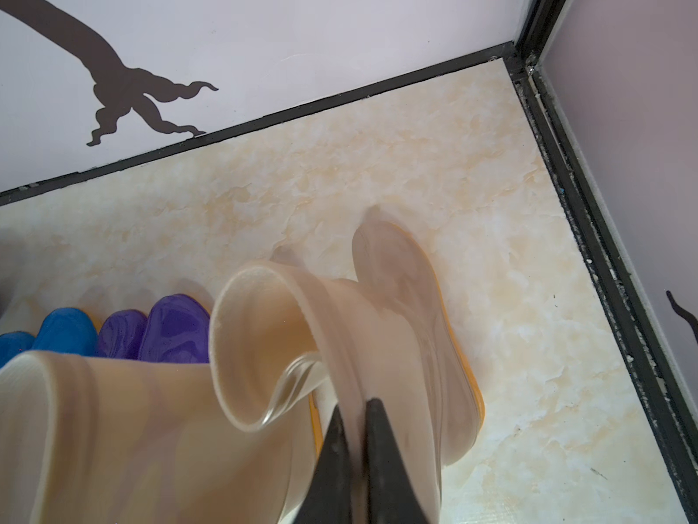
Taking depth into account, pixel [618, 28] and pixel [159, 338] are 0.63 m apart.
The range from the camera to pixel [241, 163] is 0.47 m.
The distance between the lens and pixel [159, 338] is 0.37 m.
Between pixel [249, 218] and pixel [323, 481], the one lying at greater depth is pixel [249, 218].
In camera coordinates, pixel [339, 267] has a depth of 0.40 m.
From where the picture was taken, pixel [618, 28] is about 0.31 m away.
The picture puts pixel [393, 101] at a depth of 0.44 m.
